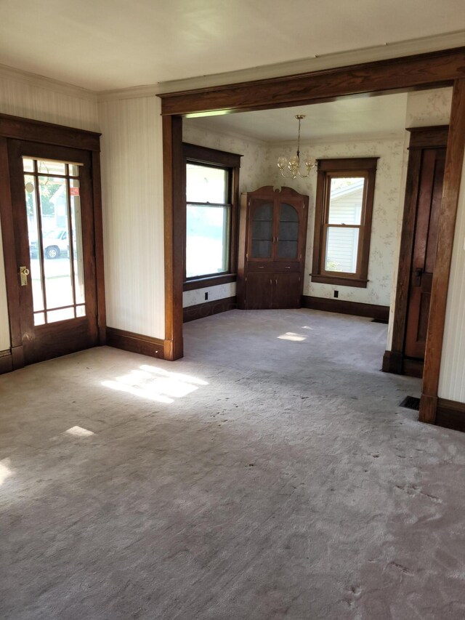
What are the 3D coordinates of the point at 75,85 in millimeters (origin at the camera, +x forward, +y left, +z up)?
(4598, 1597, 2289)

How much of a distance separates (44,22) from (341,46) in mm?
2078

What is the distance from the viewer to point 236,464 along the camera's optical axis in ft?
9.58

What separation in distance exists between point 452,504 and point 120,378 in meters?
2.99

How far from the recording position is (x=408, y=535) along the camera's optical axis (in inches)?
91.4

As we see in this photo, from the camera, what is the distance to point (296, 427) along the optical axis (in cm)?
345

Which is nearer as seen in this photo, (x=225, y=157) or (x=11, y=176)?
(x=11, y=176)

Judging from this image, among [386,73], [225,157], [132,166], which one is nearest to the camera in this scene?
[386,73]

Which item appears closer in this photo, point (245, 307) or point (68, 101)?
point (68, 101)

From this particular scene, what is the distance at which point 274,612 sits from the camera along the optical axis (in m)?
1.85

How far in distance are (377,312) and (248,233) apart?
247cm

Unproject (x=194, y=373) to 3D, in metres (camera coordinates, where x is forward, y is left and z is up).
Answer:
(4.54, 0.38, -0.64)

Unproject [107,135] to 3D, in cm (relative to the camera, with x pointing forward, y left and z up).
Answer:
(496, 138, 192)

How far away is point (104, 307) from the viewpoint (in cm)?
536

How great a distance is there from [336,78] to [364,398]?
268 cm

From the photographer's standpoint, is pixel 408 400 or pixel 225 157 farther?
pixel 225 157

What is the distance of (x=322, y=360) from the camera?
5094mm

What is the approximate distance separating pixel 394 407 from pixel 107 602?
2793mm

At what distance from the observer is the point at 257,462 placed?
9.68ft

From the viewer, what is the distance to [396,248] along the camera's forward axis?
182 inches

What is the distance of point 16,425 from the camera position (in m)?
3.38

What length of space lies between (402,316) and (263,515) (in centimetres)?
293

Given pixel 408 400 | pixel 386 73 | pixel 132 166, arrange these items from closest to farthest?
pixel 386 73
pixel 408 400
pixel 132 166
